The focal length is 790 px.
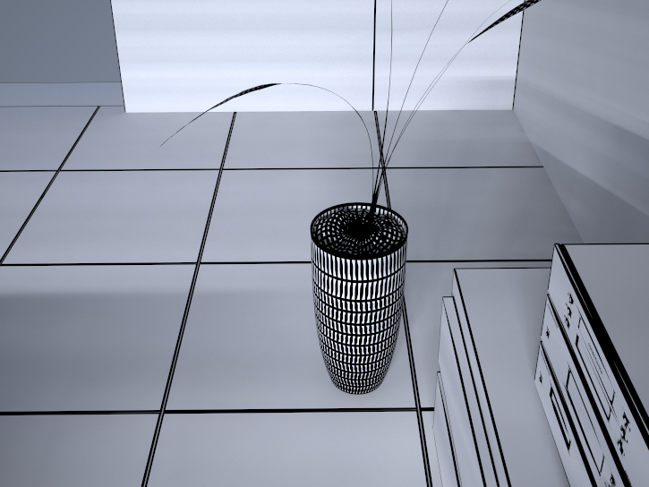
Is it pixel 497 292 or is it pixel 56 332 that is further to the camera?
pixel 56 332

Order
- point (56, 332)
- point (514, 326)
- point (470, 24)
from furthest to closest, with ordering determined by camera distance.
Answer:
1. point (470, 24)
2. point (56, 332)
3. point (514, 326)

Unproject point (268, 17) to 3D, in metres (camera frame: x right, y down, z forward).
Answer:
(-0.23, -0.92, 3.13)

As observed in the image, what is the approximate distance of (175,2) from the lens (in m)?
3.09

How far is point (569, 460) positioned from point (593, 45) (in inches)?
60.7

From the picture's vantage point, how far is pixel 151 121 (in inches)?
129

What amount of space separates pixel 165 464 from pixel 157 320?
50cm

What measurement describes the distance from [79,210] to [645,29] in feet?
6.08

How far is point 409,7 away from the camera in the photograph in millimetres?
3105

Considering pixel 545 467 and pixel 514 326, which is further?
pixel 514 326

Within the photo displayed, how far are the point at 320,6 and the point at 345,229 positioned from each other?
63.8 inches

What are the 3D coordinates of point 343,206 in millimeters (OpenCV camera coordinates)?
(44, -88, 1843)

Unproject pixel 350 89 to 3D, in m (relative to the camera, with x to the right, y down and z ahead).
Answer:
(0.11, -0.65, 3.30)

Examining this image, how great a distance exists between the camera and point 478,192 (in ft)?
9.07

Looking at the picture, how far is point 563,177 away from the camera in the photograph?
2677 millimetres

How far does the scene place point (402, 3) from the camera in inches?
122

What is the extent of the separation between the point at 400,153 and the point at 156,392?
1.44m

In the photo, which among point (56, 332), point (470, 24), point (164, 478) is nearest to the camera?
point (164, 478)

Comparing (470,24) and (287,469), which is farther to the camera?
(470,24)

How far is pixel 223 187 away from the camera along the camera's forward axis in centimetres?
281

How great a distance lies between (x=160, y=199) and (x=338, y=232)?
1155mm

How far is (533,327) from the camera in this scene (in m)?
1.46

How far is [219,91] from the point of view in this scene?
3307mm
